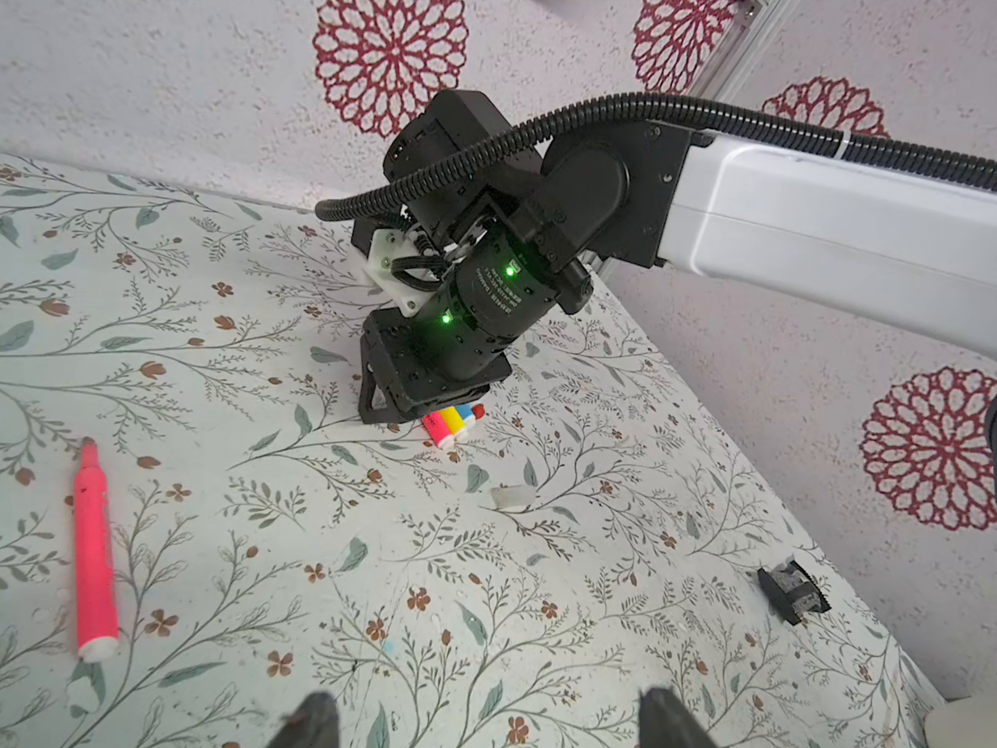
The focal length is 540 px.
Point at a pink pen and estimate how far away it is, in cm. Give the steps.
Position in the image: (90, 486)
Edges: (92, 439), (98, 661)
Size in the image = √((98 - 92)² + (661 - 439)²) = 222 px
Real size ≈ 12.0 cm
Distance = focal length × real size / size in the image = 540 × 12.0 / 222 = 29.2 cm
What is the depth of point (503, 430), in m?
0.517
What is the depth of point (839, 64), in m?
0.674
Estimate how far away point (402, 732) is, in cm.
30.2
